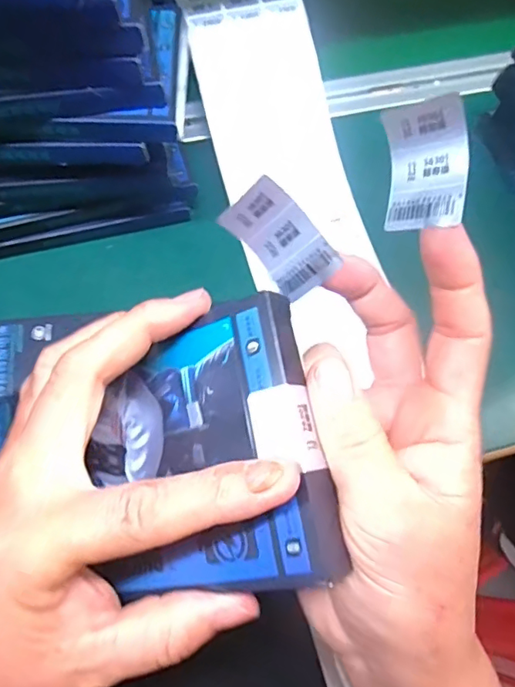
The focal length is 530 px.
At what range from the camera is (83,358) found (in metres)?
0.178

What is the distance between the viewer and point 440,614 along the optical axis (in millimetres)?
170

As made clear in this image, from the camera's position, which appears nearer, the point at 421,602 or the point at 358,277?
the point at 421,602

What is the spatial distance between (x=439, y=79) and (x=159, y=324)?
1.368 feet

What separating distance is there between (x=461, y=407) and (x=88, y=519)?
127 millimetres

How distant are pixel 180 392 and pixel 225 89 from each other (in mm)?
296

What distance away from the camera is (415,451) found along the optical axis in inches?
7.23

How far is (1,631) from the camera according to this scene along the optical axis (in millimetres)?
157

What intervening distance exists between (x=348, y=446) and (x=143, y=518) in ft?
0.222

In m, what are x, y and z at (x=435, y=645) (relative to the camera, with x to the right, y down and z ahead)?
(0.057, 0.096, 0.173)

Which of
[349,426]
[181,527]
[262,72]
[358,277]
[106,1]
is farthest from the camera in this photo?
[262,72]

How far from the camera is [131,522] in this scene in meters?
0.155

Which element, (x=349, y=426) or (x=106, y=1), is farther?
(x=106, y=1)

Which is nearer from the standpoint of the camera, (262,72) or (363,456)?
(363,456)

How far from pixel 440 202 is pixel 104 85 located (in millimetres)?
194

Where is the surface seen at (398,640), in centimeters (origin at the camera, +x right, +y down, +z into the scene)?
(4.5, 9.4, 17.2)

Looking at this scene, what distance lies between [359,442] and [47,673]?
0.390 ft

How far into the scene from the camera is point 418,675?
179mm

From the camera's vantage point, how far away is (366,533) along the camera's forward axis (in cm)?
16.8

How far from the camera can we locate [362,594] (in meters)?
0.171

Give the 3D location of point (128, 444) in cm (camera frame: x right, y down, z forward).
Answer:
(-5.0, 3.9, 20.7)

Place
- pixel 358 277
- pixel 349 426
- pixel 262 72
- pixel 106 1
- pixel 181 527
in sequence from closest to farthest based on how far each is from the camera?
pixel 181 527
pixel 349 426
pixel 358 277
pixel 106 1
pixel 262 72

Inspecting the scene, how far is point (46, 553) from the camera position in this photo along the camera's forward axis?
0.506 feet
